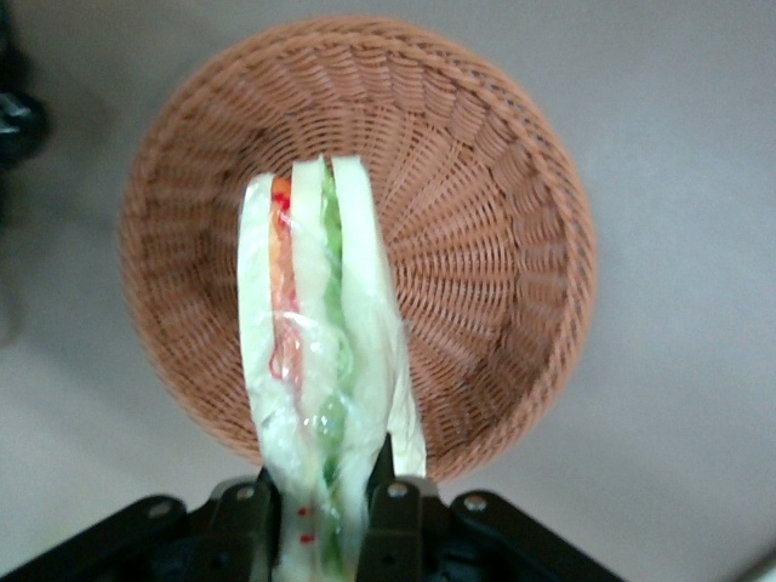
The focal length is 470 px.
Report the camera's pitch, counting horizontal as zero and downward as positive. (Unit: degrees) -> 72 deg
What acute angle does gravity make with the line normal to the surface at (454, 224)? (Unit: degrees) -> 2 deg
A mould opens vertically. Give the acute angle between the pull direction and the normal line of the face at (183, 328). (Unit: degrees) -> 56 deg
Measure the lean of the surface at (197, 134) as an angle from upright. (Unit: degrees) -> 33 deg
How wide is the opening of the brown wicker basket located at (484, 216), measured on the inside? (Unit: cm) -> 27 centimetres
